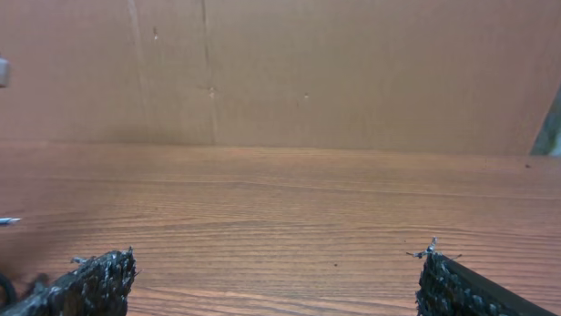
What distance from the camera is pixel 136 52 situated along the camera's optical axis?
57.4cm

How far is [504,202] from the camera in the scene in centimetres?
44.7

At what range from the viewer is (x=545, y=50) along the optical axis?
1.684ft

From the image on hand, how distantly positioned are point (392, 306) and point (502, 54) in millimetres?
495

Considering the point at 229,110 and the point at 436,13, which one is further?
the point at 229,110

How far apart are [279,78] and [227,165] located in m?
0.195

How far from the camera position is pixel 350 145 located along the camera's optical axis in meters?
0.622

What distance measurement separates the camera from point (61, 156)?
591mm

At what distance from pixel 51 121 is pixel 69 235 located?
16.02 inches

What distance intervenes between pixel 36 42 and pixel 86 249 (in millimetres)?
477

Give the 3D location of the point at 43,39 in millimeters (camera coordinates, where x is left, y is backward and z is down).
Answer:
(467, -575, -233)

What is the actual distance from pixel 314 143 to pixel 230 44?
257 mm

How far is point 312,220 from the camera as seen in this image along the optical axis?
0.407m

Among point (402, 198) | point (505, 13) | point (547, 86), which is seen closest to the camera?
point (402, 198)

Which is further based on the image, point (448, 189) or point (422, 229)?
point (448, 189)

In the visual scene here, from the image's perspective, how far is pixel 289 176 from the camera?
20.44 inches

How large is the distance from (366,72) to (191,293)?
0.469 meters

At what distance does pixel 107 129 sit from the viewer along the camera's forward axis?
65.0 centimetres

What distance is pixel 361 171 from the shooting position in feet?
1.763

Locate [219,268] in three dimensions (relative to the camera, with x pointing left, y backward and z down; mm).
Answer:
(69, -330, 124)

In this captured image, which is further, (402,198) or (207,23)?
(207,23)

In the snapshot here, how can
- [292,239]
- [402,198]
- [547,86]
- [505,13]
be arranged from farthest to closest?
[547,86], [505,13], [402,198], [292,239]

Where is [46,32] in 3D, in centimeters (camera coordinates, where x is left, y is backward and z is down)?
(45.4, -56.9, -24.5)
